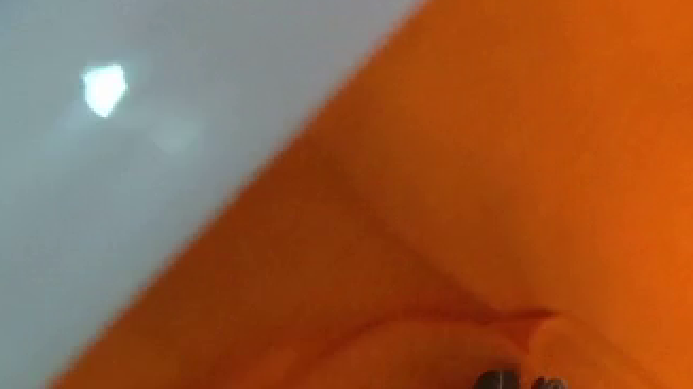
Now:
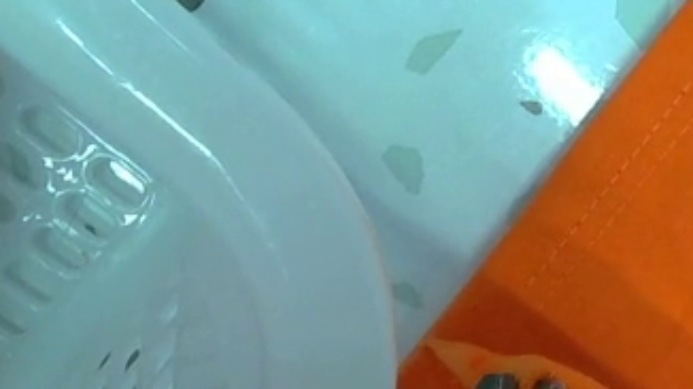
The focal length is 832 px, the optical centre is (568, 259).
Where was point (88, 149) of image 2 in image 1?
out of view
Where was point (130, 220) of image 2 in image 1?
out of view
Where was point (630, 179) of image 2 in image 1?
out of view
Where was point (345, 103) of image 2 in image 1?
out of view
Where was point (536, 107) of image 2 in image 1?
out of view
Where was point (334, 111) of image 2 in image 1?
out of view
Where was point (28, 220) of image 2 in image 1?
out of view
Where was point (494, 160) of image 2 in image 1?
out of view
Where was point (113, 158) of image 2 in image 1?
out of view
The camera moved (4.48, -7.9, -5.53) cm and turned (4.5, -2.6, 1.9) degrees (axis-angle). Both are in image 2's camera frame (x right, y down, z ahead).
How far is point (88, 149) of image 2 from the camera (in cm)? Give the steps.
In image 1: out of view, so can't triangulate
Depth: about 16.6 cm
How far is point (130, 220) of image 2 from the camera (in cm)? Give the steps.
In image 1: out of view, so can't triangulate
Depth: about 17.2 cm
